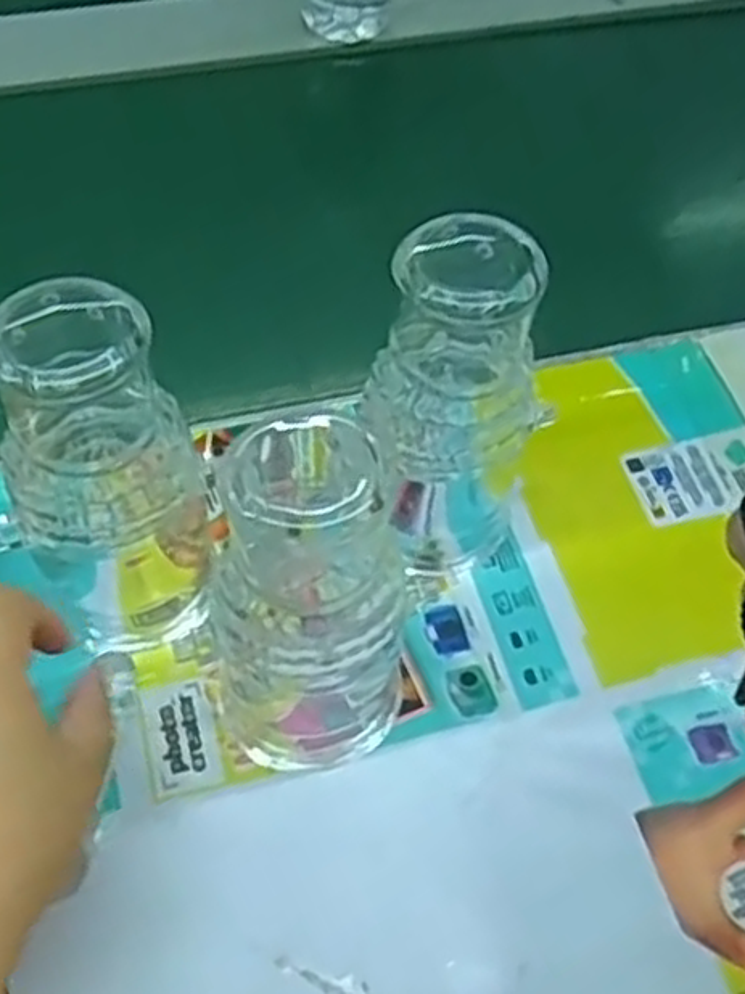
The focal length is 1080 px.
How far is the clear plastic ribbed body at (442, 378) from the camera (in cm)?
45.3
